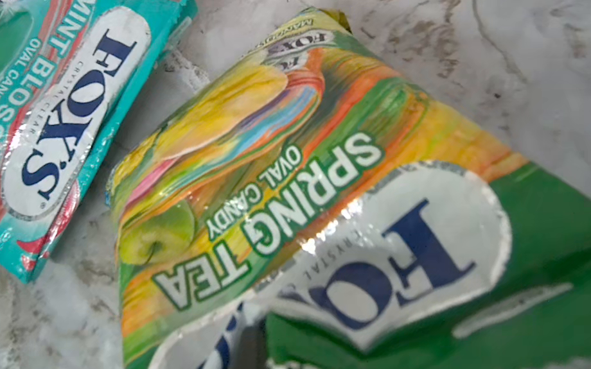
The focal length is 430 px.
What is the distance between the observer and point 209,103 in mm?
145

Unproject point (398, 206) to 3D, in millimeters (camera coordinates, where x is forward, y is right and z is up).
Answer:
(104, 23, -4)

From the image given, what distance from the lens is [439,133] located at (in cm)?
11.3

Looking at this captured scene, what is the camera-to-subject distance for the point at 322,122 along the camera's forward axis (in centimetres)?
12.2

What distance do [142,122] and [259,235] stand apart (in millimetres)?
122

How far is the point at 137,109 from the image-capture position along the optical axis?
0.209m

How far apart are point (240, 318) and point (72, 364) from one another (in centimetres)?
12.4

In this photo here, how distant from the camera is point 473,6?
19.6 cm

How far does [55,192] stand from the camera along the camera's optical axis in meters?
0.178

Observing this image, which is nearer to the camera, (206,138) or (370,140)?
(370,140)

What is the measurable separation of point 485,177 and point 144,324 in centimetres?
8.7

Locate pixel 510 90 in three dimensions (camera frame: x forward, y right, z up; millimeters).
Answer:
(185, 90, 39)

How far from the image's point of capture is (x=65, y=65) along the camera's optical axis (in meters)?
0.187

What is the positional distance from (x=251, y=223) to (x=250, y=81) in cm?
5.0

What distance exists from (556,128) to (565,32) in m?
0.043

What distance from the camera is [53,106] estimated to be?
0.180 metres

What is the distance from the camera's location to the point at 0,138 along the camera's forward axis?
0.180 m

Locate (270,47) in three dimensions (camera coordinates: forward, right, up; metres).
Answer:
(0.151, -0.010, 0.047)

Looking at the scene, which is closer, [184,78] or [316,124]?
[316,124]

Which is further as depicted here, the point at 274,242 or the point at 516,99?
the point at 516,99

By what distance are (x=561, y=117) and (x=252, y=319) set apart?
0.153 metres

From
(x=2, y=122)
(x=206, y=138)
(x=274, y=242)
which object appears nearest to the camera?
(x=274, y=242)

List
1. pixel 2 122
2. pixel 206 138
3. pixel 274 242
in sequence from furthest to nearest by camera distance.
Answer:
pixel 2 122 → pixel 206 138 → pixel 274 242
